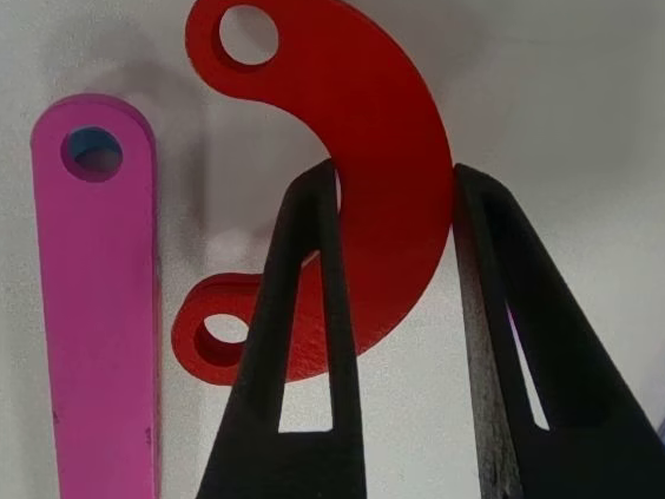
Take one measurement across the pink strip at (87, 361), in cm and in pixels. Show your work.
True span ≈ 2.1 cm
Opposite edges: (49, 363), (157, 358)
Apparent span = sqrt((157 - 49)^2 + (363 - 358)^2) = 108 px
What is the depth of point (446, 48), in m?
0.132
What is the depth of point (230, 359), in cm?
14.7
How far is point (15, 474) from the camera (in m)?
0.168
